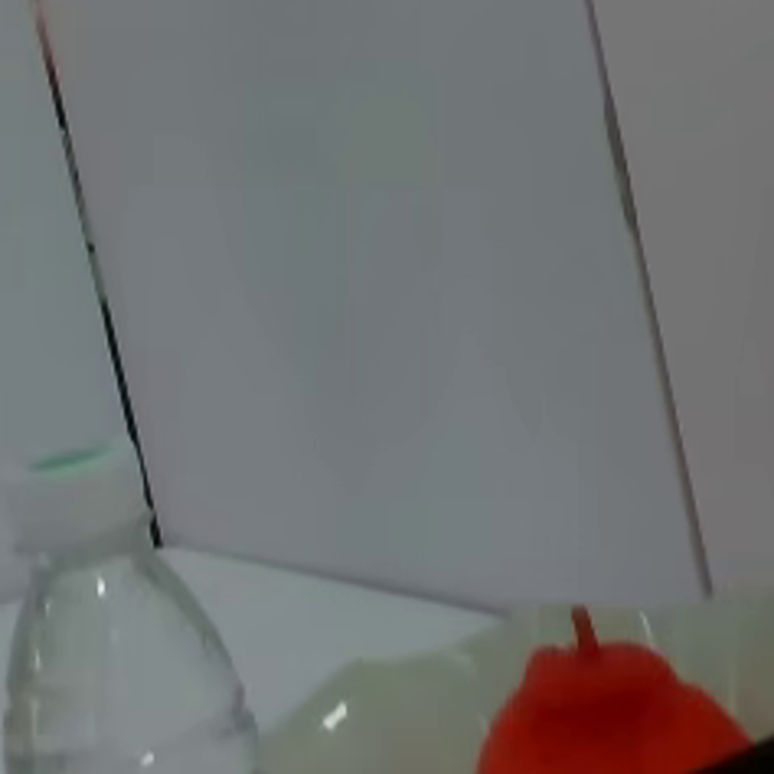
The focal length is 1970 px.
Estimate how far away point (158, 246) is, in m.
0.986
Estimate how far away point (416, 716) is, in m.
0.615
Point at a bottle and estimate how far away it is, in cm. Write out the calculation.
Location: (129, 716)
Opposite edges: (5, 719), (236, 674)
Span in pixels = √((236 - 5)² + (719 - 674)²) = 235 px
Physical span ≈ 5.4 cm
Depth = focal length · physical span / span in pixels = 1970 · 5.4 / 235 = 45.3 cm
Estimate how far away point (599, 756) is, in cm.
54.0
